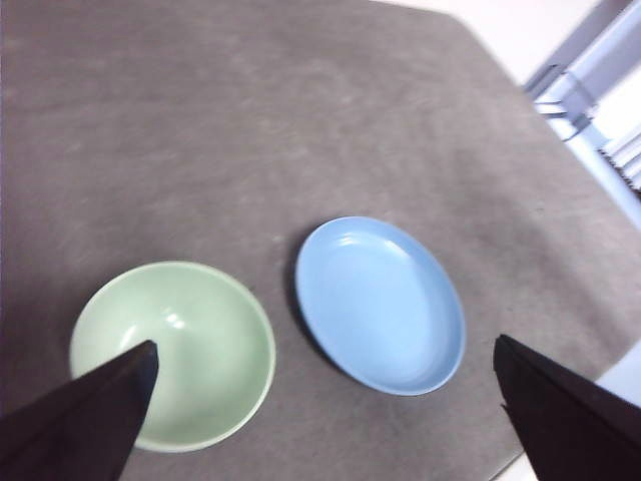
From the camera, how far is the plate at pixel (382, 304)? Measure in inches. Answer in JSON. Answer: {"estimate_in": 19.3}
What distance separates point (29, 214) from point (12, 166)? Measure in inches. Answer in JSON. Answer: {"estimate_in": 2.0}
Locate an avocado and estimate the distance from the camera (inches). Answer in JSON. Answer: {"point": null, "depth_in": null}
